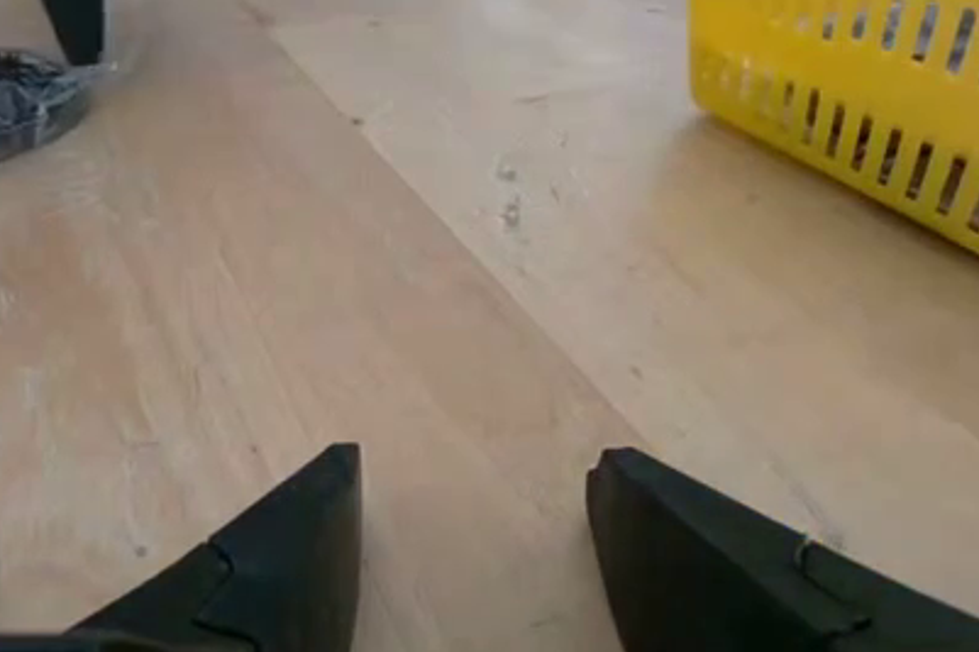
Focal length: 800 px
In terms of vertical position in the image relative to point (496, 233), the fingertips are further down.
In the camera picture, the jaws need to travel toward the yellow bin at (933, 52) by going up.
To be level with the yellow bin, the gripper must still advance 57 mm.
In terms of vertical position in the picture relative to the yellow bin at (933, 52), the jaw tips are further down.
